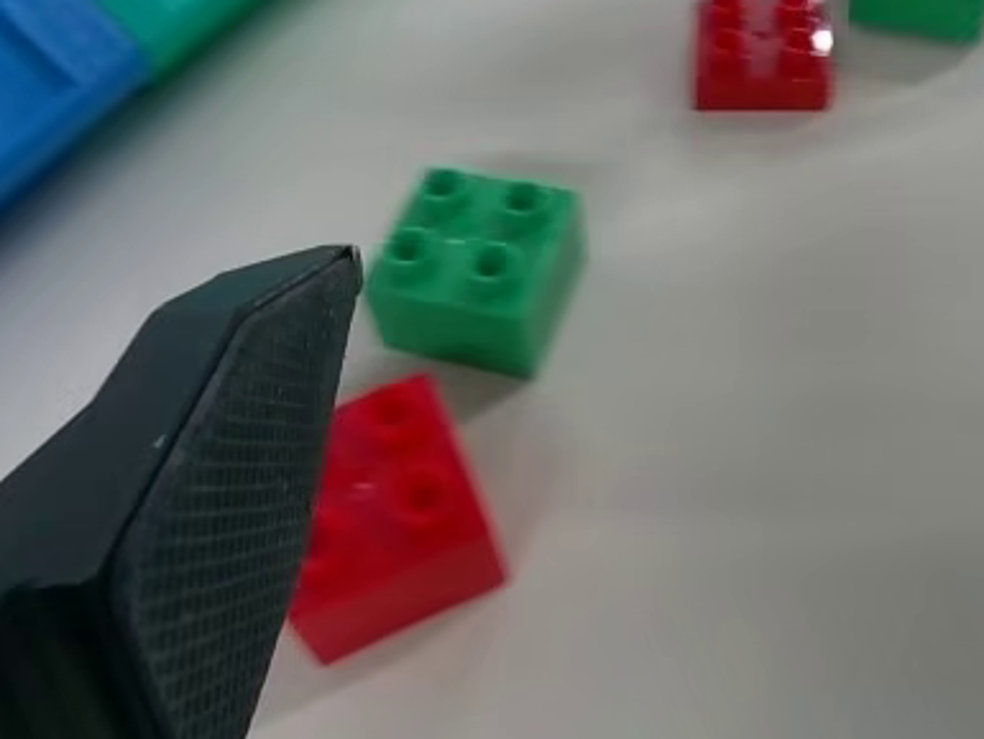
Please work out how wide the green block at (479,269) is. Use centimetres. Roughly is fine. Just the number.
4
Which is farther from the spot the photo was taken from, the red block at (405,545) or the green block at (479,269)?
green block
